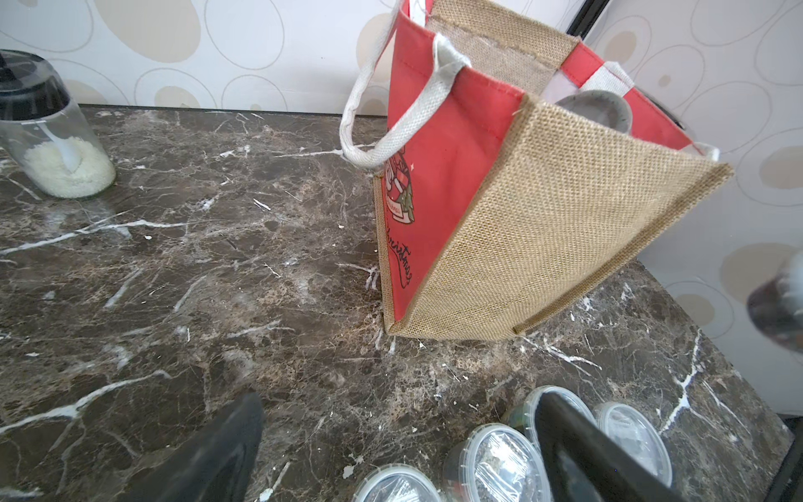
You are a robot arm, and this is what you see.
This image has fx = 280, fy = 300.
Operator question: is the canvas bag at pixel (522,199) to the gripper's left in this view?

No

The canvas bag at pixel (522,199): how far in front of the fingers, along the direction the hand points? Tell me briefly.

Looks like 11.6 cm.

